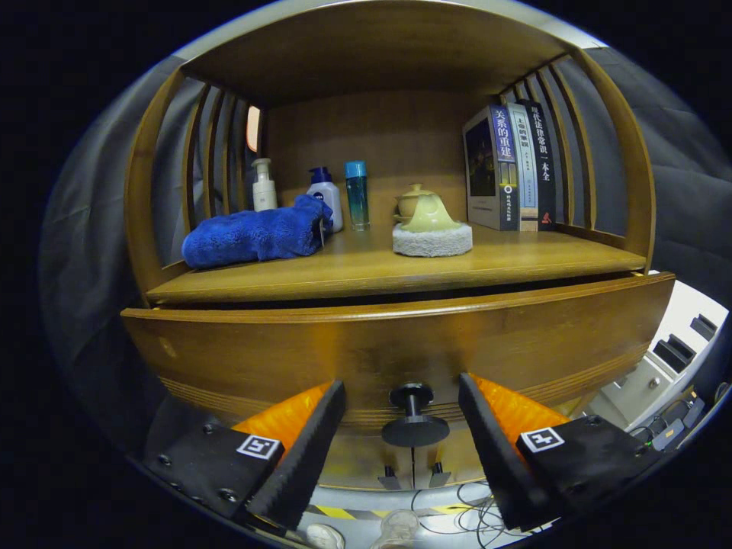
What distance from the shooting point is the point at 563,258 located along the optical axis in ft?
0.563

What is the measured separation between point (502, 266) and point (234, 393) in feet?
0.782

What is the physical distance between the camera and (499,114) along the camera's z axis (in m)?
0.270

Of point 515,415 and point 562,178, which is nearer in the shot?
point 515,415

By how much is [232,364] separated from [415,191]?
1.386ft

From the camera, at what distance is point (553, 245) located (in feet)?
0.730

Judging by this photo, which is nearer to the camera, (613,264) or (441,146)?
(613,264)

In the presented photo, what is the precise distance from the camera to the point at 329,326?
0.131 metres

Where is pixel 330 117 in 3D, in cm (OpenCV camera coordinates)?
(-9.3, -39.6, 44.3)

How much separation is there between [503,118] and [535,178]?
0.411 feet

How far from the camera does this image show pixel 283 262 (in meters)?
0.251

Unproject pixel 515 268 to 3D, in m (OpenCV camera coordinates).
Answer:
(0.109, -0.006, 0.161)

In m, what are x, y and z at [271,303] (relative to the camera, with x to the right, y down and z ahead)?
(-0.075, 0.025, 0.186)

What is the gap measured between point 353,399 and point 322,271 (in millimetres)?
115

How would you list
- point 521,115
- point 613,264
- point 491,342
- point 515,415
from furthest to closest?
point 521,115
point 613,264
point 491,342
point 515,415

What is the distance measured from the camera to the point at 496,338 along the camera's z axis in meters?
0.126

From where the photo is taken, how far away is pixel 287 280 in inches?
7.52

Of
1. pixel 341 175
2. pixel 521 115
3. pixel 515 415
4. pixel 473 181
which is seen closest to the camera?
pixel 515 415

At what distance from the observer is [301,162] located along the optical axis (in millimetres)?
482

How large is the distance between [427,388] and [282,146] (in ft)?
1.894

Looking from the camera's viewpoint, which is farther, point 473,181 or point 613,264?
point 473,181

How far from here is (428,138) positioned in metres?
0.448

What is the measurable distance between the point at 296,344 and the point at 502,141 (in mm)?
401
